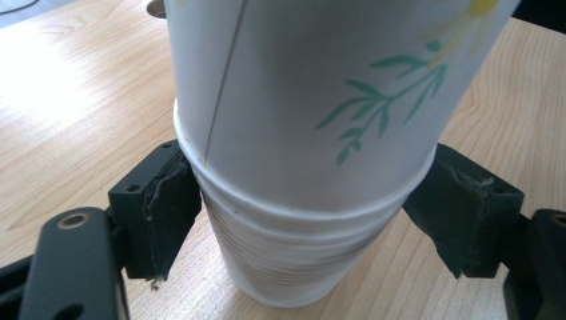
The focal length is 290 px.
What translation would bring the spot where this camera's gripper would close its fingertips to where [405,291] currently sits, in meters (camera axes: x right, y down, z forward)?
(0.057, 0.066, 0.045)

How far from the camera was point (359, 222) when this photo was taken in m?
0.06

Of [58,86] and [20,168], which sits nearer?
[20,168]

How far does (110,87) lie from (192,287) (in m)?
0.18

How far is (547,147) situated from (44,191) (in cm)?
36.5

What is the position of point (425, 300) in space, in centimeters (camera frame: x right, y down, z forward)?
(7.8, 7.6, 15.5)

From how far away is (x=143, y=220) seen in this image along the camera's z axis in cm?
7.2

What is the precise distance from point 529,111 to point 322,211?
0.29 meters

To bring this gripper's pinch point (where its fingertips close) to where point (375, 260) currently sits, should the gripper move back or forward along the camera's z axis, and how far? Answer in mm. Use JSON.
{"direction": "forward", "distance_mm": 54}

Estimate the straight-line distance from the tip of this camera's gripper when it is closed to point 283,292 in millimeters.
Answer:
47

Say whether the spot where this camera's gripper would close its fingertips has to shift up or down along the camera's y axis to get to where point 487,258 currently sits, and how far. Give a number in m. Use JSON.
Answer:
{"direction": "down", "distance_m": 0.016}

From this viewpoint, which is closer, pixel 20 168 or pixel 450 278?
pixel 450 278

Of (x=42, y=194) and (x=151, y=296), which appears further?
(x=42, y=194)

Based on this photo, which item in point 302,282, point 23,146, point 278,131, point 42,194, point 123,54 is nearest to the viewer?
point 278,131

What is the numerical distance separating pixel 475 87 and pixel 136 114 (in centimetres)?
29.9

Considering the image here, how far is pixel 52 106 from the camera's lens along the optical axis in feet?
0.72

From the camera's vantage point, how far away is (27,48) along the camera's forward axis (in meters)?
0.26

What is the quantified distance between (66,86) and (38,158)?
0.07 m

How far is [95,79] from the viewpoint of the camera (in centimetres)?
24.2

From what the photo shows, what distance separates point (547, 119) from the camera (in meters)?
0.25

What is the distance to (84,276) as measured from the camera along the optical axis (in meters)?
0.05

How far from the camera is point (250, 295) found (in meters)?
0.15

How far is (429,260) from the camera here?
16.8cm

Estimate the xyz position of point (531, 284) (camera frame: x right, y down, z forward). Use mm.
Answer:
(53, 26, 60)

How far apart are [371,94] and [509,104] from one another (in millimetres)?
291

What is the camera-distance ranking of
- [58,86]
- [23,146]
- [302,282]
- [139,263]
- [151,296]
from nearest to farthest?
[139,263] → [302,282] → [151,296] → [23,146] → [58,86]

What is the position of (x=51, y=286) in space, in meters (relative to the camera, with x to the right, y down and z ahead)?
(-0.040, 0.022, 0.050)
